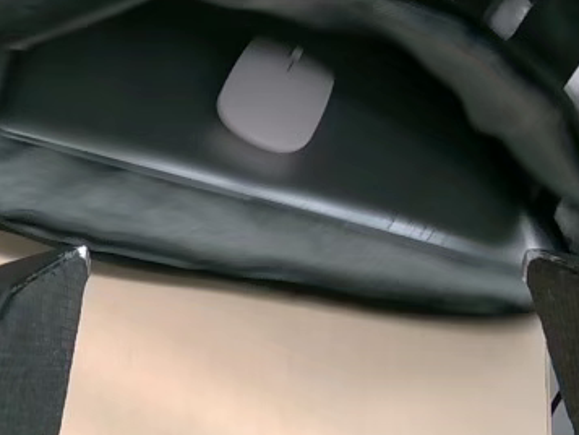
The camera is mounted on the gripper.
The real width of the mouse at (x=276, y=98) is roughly 5.5 centimeters.
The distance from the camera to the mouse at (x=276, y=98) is 34.2 centimeters.
